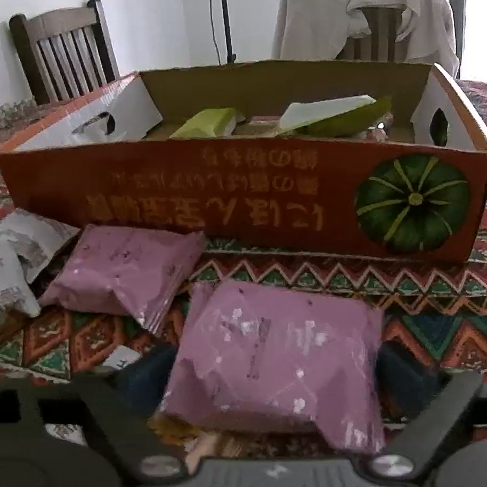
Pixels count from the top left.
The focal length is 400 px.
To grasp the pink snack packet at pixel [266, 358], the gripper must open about 65 mm.
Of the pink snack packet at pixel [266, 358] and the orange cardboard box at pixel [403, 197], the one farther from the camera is the orange cardboard box.
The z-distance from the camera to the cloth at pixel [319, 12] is 991 mm.
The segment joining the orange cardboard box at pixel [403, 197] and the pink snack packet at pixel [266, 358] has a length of 111 mm.
